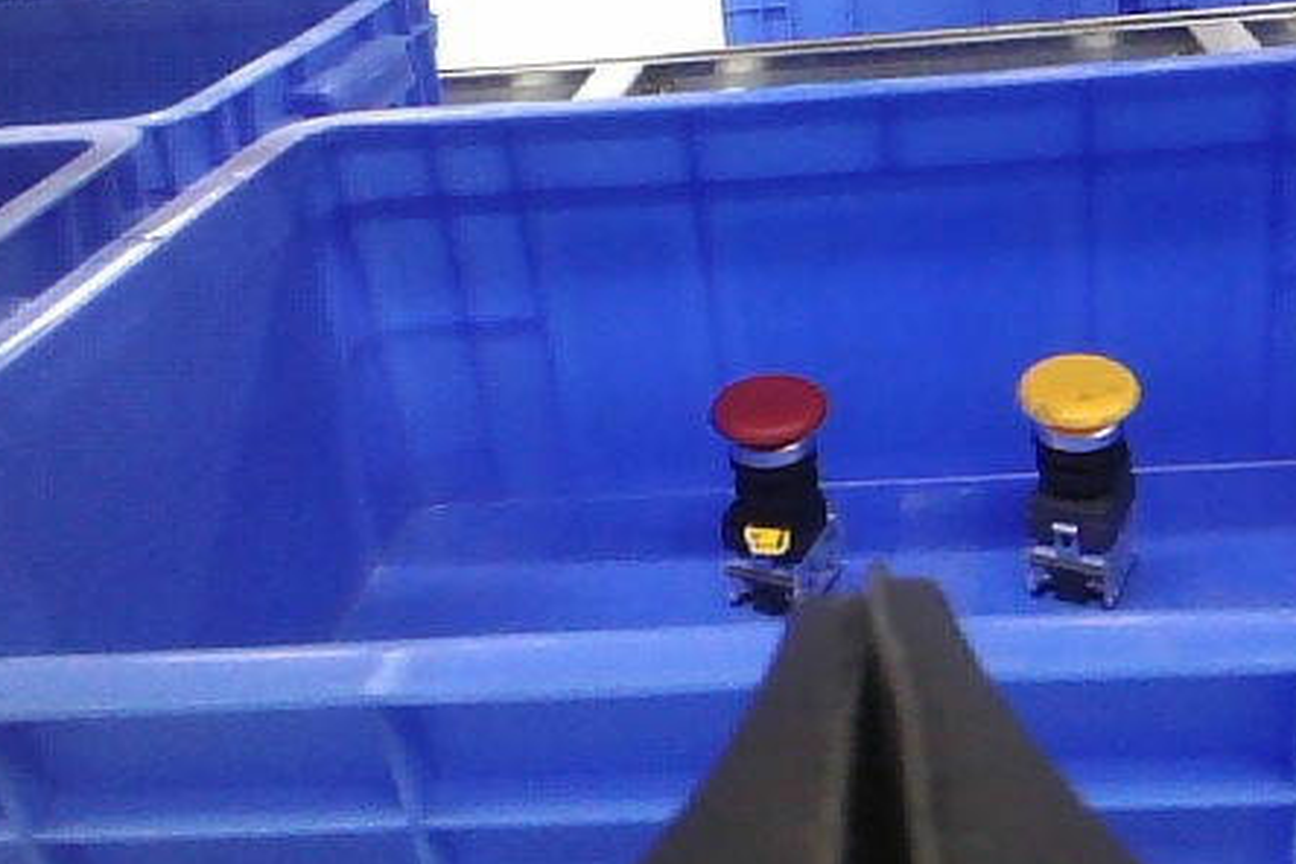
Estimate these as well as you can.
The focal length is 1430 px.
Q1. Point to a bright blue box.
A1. (1230, 643)

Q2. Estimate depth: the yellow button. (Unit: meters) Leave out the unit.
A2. 0.457

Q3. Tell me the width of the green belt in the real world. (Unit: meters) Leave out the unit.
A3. no green belt in this image

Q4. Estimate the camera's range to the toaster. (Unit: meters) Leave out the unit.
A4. no toaster in this image

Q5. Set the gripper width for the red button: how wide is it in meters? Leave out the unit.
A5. 0.038

